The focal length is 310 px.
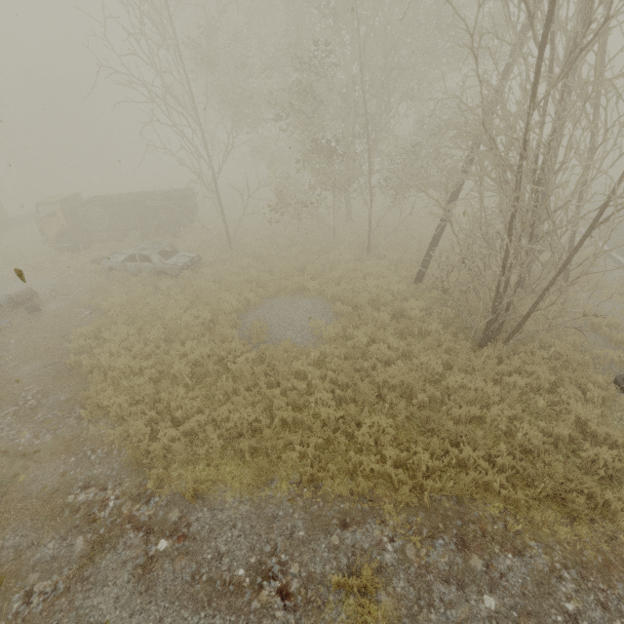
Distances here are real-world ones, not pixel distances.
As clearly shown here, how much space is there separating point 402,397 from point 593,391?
4.02 metres

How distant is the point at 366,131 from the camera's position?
1255cm

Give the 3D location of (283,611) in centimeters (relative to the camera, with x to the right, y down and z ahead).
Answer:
(-40, 419, 436)

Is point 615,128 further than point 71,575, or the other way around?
point 615,128

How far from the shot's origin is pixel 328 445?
647 cm

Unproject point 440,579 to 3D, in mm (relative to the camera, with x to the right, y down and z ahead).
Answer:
(1877, 3917, 4566)

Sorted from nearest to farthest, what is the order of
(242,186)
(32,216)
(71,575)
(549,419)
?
(71,575) → (549,419) → (32,216) → (242,186)

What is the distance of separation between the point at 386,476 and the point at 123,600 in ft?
14.8

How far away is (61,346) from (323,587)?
10.4 m

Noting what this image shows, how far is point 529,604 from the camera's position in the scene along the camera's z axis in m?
4.29

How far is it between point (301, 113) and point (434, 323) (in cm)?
956

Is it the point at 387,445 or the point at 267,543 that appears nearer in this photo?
the point at 267,543

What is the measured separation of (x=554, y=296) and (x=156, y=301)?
44.8 ft

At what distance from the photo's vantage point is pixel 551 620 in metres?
4.14

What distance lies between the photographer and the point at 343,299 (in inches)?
453

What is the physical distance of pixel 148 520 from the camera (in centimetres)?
548

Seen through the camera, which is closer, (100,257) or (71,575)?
(71,575)

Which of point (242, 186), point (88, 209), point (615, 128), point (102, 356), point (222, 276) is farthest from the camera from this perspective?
point (615, 128)

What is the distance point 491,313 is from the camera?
7965 mm

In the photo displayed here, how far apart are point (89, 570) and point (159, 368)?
4.33 meters

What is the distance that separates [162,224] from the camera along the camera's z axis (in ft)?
58.9

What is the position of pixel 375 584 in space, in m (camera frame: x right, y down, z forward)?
(0.90, 3.85, 4.40)
